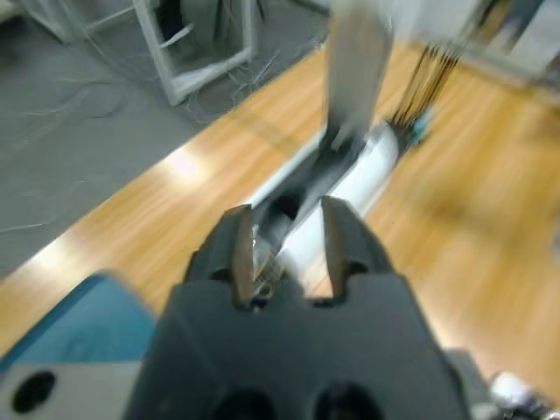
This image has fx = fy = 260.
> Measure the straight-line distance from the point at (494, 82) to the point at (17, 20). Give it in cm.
Roughly 383 cm.
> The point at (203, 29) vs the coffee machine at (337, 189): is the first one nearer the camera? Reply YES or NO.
NO.
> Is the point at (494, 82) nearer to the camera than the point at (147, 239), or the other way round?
The point at (147, 239).
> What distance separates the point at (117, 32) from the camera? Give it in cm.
Roughly 215 cm.
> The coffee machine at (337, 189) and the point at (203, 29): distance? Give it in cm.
Roughly 247 cm.
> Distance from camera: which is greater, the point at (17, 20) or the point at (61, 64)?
The point at (17, 20).
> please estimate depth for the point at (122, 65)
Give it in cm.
Roughly 194 cm.
